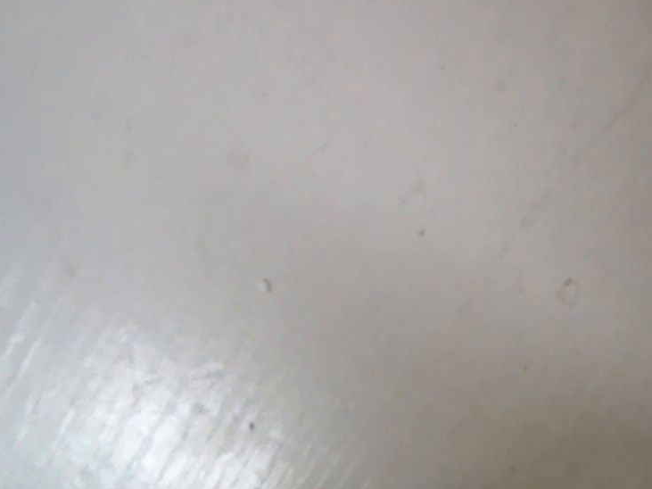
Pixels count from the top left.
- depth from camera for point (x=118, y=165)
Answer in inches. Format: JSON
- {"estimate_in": 3.7}
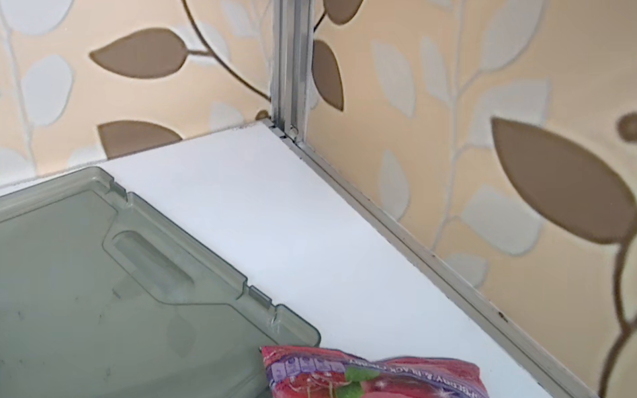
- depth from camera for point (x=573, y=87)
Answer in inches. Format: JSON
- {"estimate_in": 13.0}
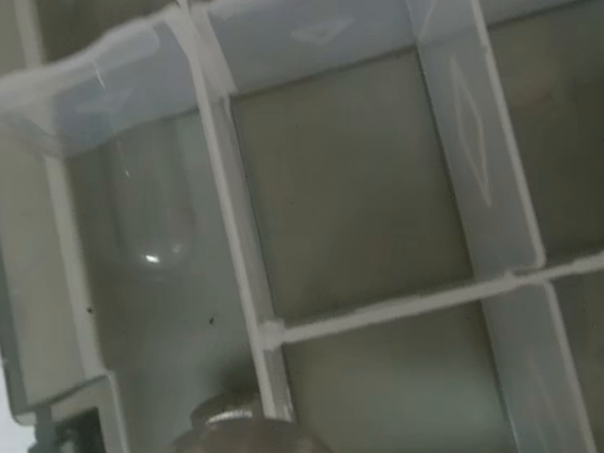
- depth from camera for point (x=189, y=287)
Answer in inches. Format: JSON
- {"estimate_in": 7.1}
